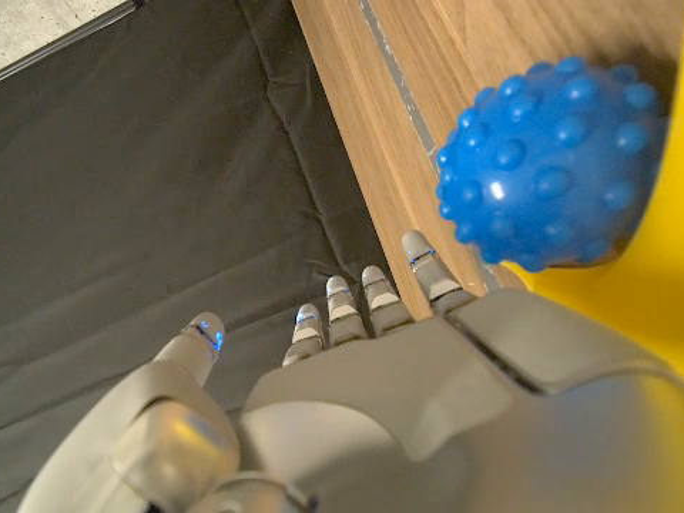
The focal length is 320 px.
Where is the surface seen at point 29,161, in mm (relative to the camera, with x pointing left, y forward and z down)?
(662, 585, -185)

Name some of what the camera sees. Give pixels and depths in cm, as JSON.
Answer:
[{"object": "ball", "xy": [545, 163], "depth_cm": 9.3}]

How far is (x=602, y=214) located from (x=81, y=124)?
838 millimetres

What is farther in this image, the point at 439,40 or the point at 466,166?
the point at 439,40

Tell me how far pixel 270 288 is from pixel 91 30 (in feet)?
2.441

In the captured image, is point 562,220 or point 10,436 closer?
point 562,220

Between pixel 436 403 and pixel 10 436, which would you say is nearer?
pixel 436 403

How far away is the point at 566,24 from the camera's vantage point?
0.129 metres

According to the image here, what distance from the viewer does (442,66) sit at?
0.680 ft

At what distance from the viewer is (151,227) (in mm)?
525

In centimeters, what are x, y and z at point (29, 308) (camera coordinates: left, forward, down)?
(56.1, 49.0, 8.6)

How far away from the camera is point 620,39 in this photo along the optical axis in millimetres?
114

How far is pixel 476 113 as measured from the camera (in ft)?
0.361

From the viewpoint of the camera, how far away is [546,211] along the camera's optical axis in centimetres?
9.5

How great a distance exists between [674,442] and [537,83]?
84 mm

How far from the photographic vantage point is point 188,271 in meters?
0.499

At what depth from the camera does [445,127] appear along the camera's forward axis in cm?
22.4

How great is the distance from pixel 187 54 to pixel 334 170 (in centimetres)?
41.6
